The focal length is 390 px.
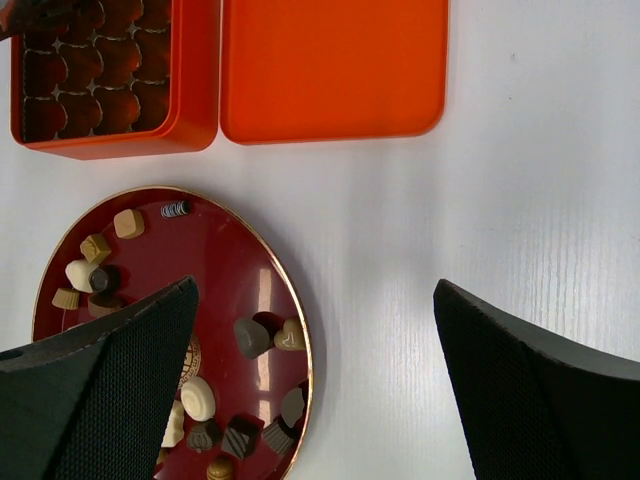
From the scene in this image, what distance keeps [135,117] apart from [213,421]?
0.883ft

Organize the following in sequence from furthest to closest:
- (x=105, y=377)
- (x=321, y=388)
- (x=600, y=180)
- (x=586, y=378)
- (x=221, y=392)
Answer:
(x=221, y=392) > (x=321, y=388) > (x=600, y=180) > (x=105, y=377) > (x=586, y=378)

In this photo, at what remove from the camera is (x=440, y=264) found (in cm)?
28.5

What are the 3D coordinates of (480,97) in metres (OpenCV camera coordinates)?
(0.113, -0.101, 0.276)

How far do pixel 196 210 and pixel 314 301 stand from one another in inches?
5.32

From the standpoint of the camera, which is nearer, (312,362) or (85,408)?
(85,408)

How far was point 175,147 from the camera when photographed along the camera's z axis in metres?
0.340

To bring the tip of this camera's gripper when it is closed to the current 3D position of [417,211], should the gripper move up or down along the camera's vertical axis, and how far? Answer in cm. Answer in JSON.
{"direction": "up", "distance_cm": 3.9}

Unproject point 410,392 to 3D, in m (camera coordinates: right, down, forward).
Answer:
(0.066, 0.114, 0.291)

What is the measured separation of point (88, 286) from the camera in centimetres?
38.1

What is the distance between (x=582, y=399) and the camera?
0.064 metres

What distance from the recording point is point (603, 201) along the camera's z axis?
0.252m

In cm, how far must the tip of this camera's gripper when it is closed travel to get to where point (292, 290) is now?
15.3

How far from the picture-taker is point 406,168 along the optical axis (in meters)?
0.293

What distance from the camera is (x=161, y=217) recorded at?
0.365 meters

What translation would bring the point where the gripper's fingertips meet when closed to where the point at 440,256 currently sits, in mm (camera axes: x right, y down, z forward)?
(89, -6, 136)

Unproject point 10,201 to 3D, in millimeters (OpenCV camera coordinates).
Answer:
(-352, -43, 438)

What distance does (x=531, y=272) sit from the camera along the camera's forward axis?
0.870 ft

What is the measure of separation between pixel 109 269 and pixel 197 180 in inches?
4.88

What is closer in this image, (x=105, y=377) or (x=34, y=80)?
(x=105, y=377)

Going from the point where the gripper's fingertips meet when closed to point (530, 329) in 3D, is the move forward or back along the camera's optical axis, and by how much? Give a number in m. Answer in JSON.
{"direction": "back", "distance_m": 0.054}

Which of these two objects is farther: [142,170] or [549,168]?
[142,170]

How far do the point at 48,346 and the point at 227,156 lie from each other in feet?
0.924

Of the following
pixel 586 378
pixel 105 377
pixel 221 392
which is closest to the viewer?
pixel 586 378

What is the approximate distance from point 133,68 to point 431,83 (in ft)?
0.807

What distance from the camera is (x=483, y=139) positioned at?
276 mm

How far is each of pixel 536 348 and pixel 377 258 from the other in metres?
0.218
